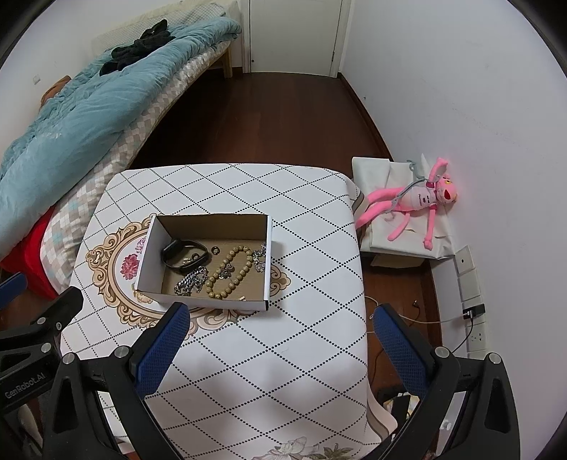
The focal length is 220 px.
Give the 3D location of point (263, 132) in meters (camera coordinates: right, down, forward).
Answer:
(-0.118, -0.576, 1.207)

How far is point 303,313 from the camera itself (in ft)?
0.986

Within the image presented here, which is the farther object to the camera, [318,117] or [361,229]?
[318,117]

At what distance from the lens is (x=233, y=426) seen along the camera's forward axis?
20.7 cm

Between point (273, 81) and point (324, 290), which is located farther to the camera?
point (273, 81)

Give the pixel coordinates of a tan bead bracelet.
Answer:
(229, 272)

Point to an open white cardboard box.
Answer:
(208, 295)

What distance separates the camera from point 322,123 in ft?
4.260

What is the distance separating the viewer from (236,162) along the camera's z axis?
106.7 cm

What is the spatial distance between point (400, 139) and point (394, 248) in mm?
649

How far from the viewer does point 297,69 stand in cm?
174.2

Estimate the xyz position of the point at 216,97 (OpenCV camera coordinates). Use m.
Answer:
(-0.517, -1.048, 1.448)

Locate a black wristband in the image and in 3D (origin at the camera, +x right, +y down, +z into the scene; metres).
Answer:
[182, 254], at (-0.164, 0.039, 0.332)

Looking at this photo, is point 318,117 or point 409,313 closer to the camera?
point 409,313

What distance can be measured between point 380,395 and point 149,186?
0.927 meters

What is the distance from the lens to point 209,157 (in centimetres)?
108.1

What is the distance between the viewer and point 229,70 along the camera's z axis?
1.625 meters

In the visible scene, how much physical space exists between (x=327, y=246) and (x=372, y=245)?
0.343 m

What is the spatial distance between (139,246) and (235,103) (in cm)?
141.8

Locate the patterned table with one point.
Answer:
(283,342)

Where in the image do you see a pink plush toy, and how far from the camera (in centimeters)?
(415, 202), 67.1 centimeters

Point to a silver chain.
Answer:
(190, 281)

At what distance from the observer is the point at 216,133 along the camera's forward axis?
1188 mm
